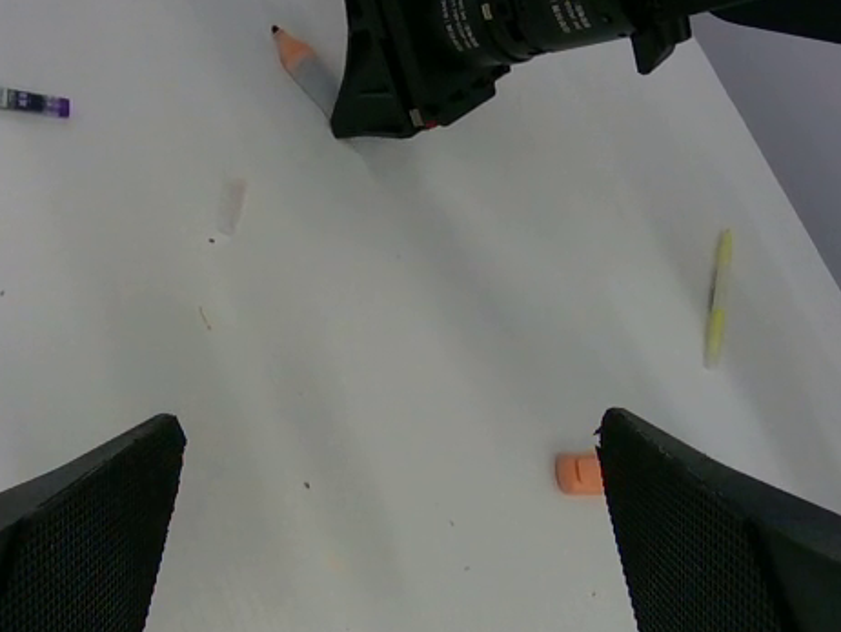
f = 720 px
(1) If the robot exchanged the positions of the dark purple pen at (20, 99) and the orange cap at (577, 470), would the orange cap at (577, 470) appear on the left or right of the dark purple pen at (20, 99)?
Solution: Left
(2) If objects in the photo were listed from top to bottom, which of the orange cap at (577, 470) or the dark purple pen at (20, 99) would come earlier?
Solution: The dark purple pen
(3) After swapping the dark purple pen at (20, 99) with the orange cap at (577, 470), is the dark purple pen at (20, 99) on the left or right side of the orange cap at (577, 470), as seen by the camera?
Solution: Right
